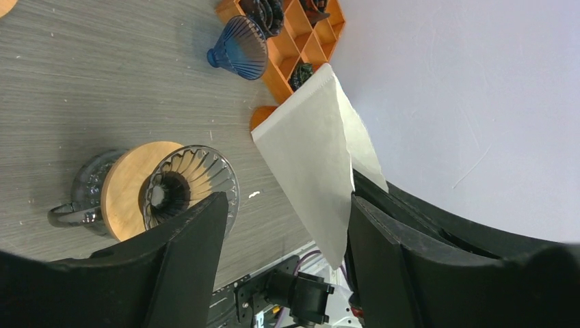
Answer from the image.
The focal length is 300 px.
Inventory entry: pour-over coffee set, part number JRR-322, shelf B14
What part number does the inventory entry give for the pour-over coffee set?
The part number is JRR-322.
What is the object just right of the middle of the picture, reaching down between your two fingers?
It is a folded white paper filter.
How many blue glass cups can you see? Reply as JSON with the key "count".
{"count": 1}
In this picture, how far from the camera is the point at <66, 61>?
~0.328 m
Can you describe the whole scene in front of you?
A gripper with two black fingers holds a folded white paper filter above a grey wood-grain tabletop. On the table are a clear ribbed glass dripper above a tan wooden disc and a glass vessel with a handle, a blue ribbed glass, and an orange tray with compartments. A pale surface fills the right side, and there is some dark clutter with cables at the bottom.
